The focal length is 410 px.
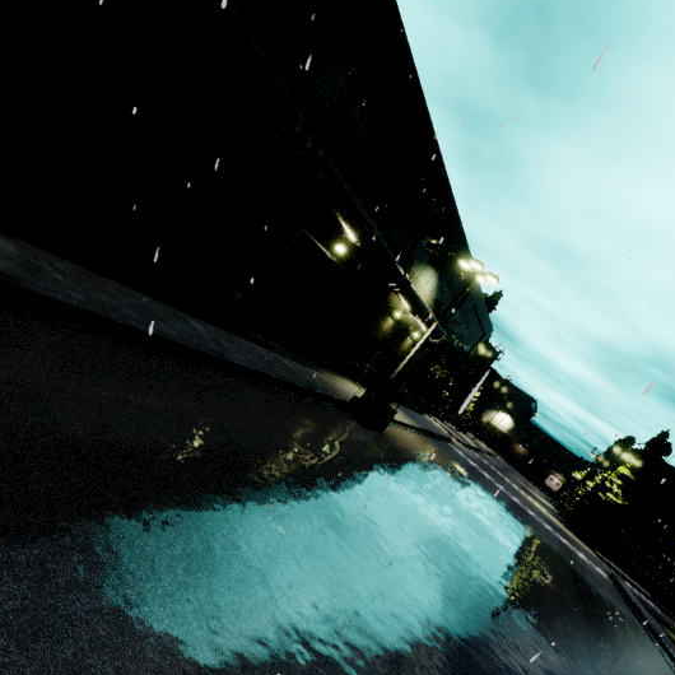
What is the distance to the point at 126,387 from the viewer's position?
625cm

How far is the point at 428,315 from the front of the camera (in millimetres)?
24567

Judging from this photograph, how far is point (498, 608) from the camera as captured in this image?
30.1 feet

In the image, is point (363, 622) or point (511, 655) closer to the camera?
point (363, 622)

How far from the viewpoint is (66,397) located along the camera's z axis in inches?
197

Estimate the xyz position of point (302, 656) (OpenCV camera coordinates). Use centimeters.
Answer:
(-36, 326, 403)

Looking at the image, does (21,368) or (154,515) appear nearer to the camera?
(154,515)

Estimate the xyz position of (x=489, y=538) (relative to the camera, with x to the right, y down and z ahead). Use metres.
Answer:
(5.46, 7.28, 14.78)

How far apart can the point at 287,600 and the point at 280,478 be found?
275 cm

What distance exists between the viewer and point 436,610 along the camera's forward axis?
22.8 feet

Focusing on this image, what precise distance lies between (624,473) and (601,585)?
25.5 meters

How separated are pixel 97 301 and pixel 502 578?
490 inches

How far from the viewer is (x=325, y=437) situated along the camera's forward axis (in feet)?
37.8

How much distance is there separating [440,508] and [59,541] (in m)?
12.4

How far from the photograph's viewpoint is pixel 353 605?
17.7 ft

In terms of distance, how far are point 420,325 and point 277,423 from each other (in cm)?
1800

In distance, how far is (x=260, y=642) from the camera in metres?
3.81

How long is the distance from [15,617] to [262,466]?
4666 mm

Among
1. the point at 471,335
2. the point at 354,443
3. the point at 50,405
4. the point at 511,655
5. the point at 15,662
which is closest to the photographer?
the point at 15,662

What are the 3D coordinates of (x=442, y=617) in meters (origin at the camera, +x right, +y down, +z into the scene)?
(1.79, 4.80, 6.91)

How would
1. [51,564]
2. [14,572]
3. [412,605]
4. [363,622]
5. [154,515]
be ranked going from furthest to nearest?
[412,605] → [363,622] → [154,515] → [51,564] → [14,572]

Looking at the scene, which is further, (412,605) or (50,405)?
(412,605)

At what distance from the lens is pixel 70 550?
327 cm
